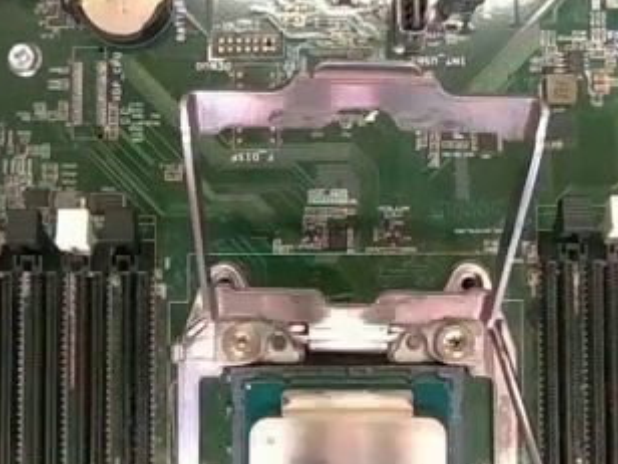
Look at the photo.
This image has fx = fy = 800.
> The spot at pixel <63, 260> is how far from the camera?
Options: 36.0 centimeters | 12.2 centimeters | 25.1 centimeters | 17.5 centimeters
17.5 centimeters
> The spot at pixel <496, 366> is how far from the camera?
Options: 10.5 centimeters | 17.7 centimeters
17.7 centimeters
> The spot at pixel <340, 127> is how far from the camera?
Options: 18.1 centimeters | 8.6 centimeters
18.1 centimeters
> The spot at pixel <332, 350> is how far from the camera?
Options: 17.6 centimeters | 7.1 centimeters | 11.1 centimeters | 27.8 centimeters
17.6 centimeters
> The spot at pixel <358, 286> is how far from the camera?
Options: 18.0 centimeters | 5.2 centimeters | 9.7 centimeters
18.0 centimeters
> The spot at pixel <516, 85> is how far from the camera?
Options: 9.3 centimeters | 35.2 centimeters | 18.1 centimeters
18.1 centimeters
